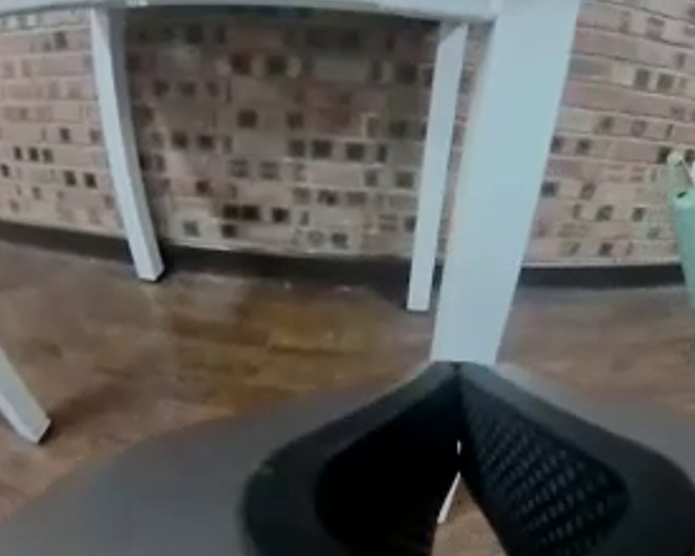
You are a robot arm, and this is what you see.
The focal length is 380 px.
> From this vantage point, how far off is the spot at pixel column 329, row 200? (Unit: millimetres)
925
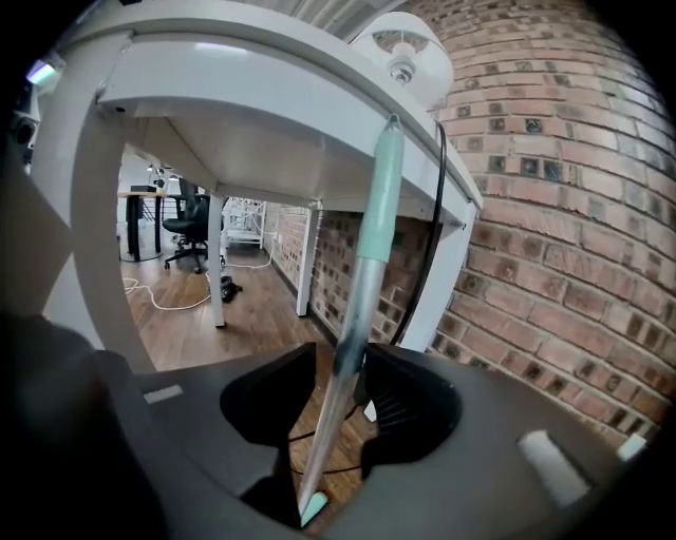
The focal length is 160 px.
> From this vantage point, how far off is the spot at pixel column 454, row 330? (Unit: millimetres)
350
